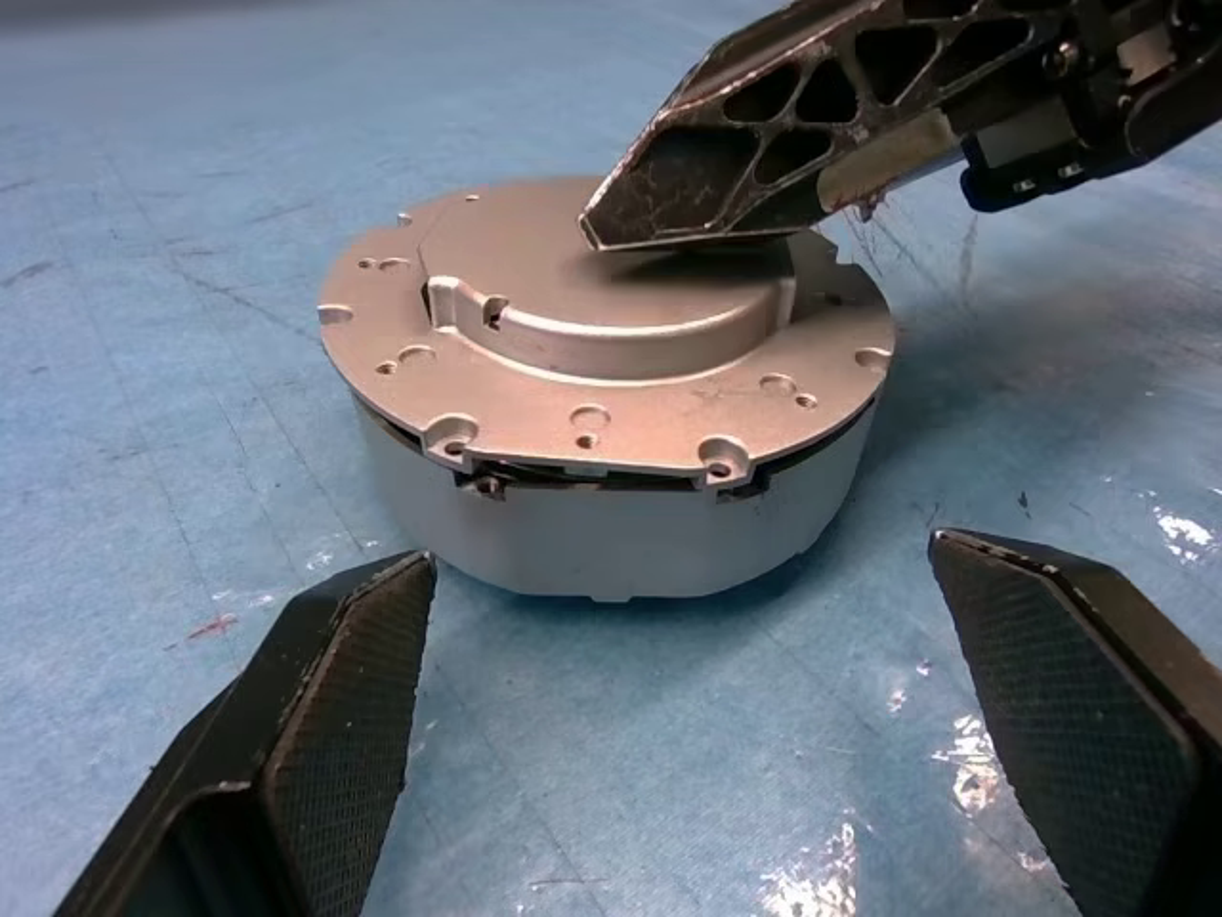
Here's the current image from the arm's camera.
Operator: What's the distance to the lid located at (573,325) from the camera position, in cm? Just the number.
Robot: 11.1
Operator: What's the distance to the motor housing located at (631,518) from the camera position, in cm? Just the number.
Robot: 10.5
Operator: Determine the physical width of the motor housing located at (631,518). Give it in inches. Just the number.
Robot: 2.3
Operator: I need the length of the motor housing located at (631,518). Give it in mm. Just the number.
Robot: 90
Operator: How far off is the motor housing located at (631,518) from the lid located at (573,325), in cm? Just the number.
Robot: 3.0
